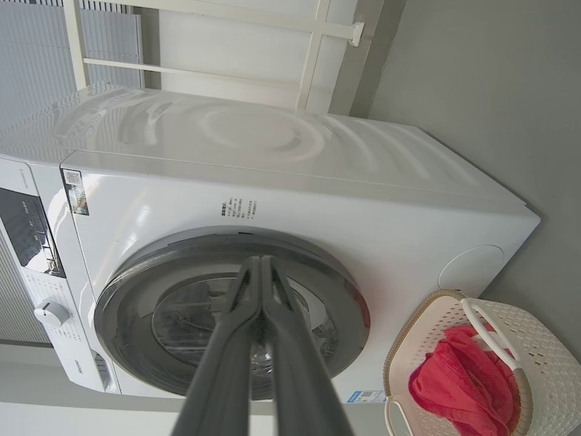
Prompt: What's the z-distance of the door seen at (188, 317) from the camera (m)? Just the number.
Response: 0.539

Prompt: So how far away from us is the spot at (298, 176) in this picture (m)? Just the number.
Response: 0.435

Prompt: The spot at (213, 214) — depth (m)? Just the number.
Response: 0.399

Prompt: Tell me which of the spot at (0, 24) and the spot at (431, 263) is more distant from the lens.
Response: spot at (0, 24)

Prompt: which one closer to camera, the spot at (187, 341) or the spot at (120, 238)?
Response: spot at (120, 238)

